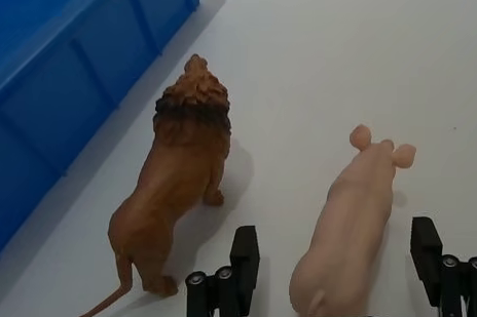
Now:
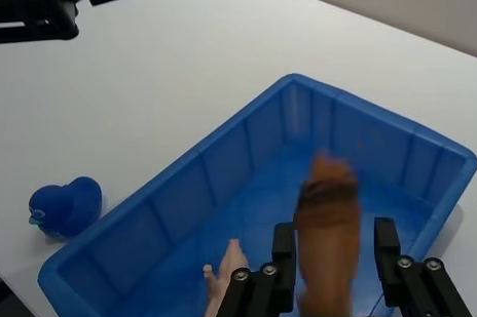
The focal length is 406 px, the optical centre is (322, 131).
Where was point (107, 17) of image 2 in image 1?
out of view
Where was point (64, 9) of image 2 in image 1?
moved
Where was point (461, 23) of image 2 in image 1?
out of view
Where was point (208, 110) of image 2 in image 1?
out of view
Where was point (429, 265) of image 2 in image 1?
on the gripper
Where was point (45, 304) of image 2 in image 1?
out of view
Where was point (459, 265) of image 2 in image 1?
[216, 44]
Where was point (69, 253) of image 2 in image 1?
out of view
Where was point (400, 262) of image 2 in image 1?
on the gripper
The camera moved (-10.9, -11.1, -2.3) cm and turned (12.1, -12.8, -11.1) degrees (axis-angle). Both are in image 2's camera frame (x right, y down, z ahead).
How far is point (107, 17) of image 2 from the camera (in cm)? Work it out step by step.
In image 1: out of view, so can't triangulate
Depth by eye ≈ 57.3 cm
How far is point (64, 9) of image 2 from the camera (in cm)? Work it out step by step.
In image 1: it moved, so can't triangulate
Depth by eye ≈ 14.1 cm
